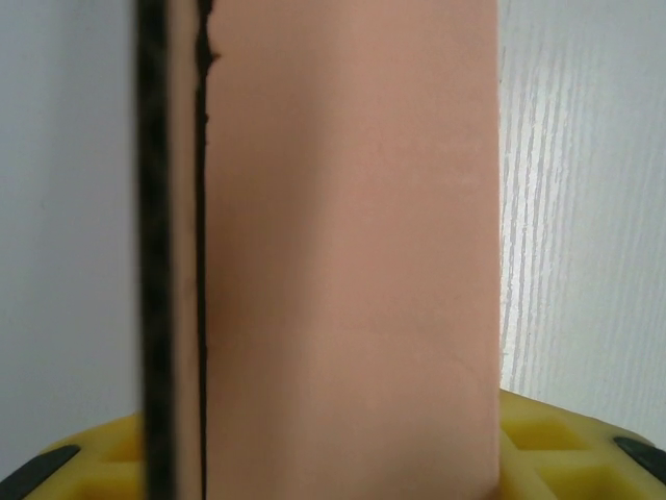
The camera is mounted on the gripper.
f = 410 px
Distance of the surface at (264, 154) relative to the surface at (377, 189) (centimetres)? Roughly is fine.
around 2 centimetres
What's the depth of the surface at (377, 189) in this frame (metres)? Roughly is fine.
around 0.06 metres
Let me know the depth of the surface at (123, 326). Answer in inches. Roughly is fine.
around 6 inches
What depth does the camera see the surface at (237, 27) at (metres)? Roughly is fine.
around 0.06 metres
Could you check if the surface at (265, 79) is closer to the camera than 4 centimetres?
no
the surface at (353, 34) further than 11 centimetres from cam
no
